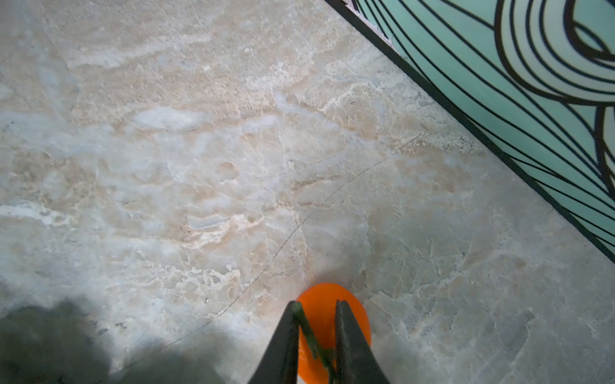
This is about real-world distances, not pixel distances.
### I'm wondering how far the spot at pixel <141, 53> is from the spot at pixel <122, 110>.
3.6 centimeters

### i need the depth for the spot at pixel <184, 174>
12.8 centimeters

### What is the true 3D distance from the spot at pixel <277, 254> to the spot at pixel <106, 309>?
9.2 centimeters

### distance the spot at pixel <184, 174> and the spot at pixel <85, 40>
9.6 centimeters

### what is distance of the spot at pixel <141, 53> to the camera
13.3 centimeters

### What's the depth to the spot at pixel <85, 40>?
12.9 centimeters

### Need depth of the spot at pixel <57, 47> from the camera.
12.6 centimeters

